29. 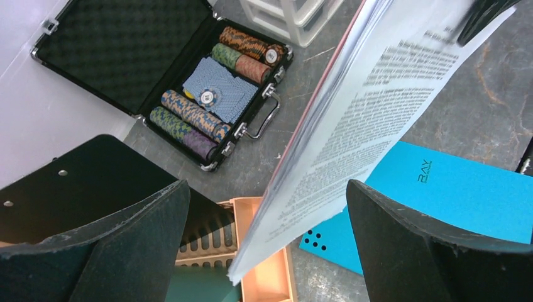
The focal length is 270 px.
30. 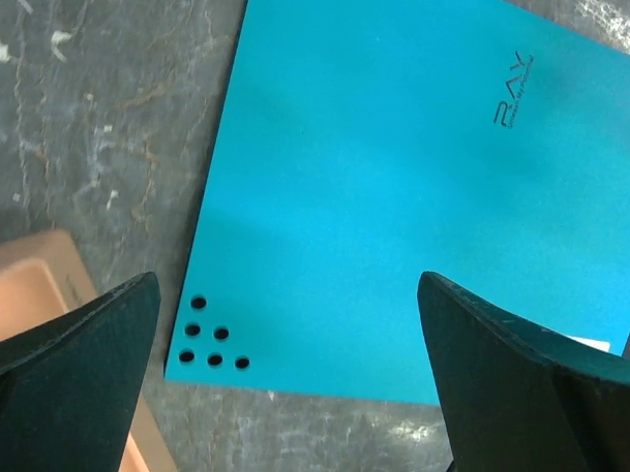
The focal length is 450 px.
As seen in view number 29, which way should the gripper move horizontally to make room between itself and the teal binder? Left
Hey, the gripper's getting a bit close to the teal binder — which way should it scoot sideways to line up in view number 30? Right
